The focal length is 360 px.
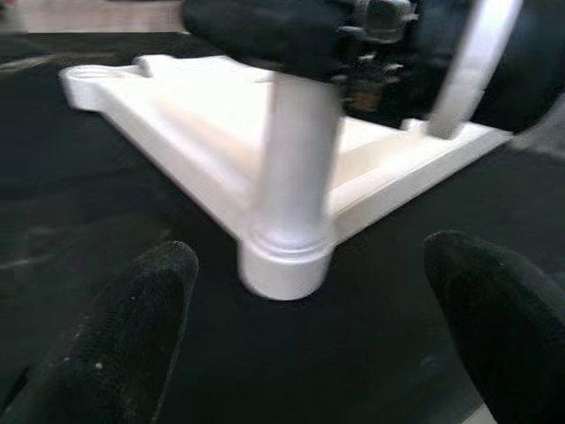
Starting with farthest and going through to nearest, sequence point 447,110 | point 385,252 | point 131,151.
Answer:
point 131,151 → point 385,252 → point 447,110

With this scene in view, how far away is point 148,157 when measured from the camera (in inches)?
12.34

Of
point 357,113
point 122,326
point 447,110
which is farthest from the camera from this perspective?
point 357,113

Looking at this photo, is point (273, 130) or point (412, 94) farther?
point (273, 130)

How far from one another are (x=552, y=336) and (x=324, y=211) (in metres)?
0.131

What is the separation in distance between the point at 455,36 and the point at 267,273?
0.138m

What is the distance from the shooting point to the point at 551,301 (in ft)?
0.212

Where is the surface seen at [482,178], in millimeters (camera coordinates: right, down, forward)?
(192, -32, 339)

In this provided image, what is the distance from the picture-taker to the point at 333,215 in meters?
0.221

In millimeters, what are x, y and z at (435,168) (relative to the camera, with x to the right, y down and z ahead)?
(133, -38, 308)

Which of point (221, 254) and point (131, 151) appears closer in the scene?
point (221, 254)

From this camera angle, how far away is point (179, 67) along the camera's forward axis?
401mm

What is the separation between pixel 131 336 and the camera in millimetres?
65

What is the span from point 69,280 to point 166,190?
0.102 meters

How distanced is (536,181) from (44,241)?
0.416m

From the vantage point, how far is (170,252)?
0.090 m

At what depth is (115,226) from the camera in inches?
9.15

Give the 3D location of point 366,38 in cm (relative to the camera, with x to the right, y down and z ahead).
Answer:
(2.6, -5.3, 10.8)

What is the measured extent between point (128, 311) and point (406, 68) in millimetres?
100

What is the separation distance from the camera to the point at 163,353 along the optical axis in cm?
7.4

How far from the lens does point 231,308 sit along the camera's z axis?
0.191m

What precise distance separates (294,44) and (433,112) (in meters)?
0.050

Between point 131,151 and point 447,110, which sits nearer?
point 447,110
